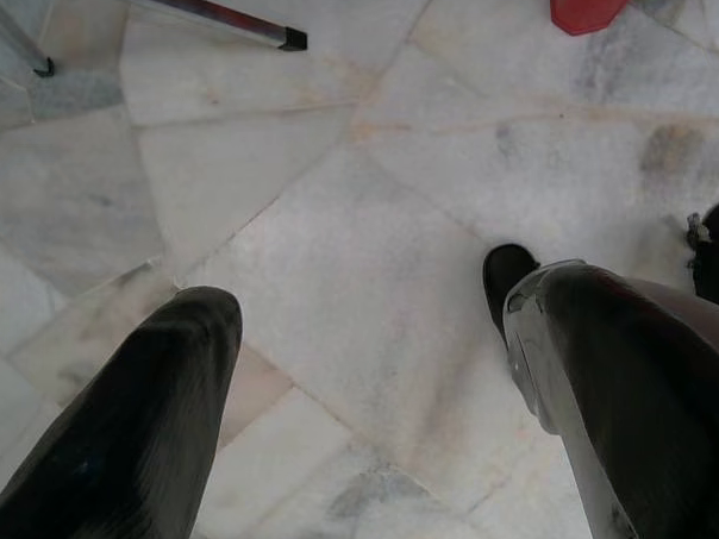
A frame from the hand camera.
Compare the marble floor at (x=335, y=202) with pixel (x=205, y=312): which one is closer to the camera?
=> Pixel (x=205, y=312)
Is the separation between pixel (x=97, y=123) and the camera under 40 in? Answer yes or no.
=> Yes
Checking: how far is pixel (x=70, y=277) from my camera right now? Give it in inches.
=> 29.9 in
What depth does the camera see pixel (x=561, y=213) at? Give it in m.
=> 0.604 m
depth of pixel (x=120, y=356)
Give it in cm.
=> 6.7 cm
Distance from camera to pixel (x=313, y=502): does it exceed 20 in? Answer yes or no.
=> Yes
